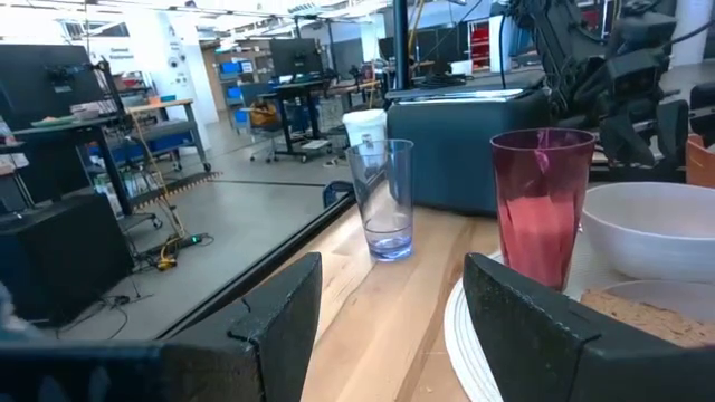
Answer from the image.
in-plane offset from the gripper's centerline to the brown slice (cm; count right and up as positive):
(24.2, -13.6)
the translucent pink cup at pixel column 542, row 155 ahead of fingertips along the gripper's axis (cm):
20.5
the brown slice forward offset from the gripper tips along the gripper's axis (cm):
13.8
